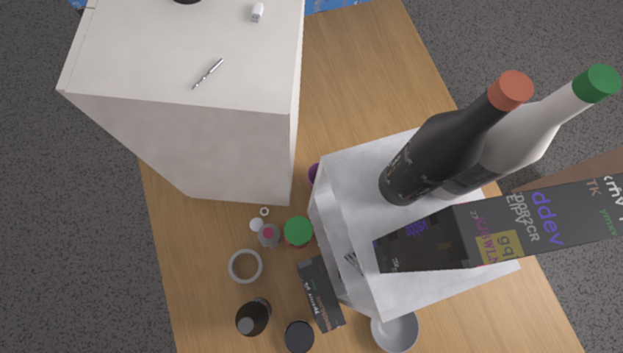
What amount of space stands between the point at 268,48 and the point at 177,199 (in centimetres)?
68.7

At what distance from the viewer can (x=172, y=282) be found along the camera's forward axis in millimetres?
937

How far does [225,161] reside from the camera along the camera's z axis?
663 millimetres

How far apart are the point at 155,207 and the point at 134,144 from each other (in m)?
0.44

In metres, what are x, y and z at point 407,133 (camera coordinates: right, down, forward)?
(0.175, -0.078, 0.588)

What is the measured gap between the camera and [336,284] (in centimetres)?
95.1

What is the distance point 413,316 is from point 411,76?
82.8 cm

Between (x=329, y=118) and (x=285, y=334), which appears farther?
(x=329, y=118)

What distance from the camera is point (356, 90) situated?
117.4cm

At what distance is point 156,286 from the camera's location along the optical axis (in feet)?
5.13

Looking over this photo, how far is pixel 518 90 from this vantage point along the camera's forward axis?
0.27m

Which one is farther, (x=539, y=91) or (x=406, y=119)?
(x=539, y=91)

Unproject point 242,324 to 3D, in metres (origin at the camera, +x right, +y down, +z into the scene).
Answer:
(-0.138, 0.295, 0.642)

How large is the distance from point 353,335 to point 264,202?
1.531ft

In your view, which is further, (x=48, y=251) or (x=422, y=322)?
(x=48, y=251)

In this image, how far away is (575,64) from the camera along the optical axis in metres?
2.15

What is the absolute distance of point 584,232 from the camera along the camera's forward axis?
0.27 meters
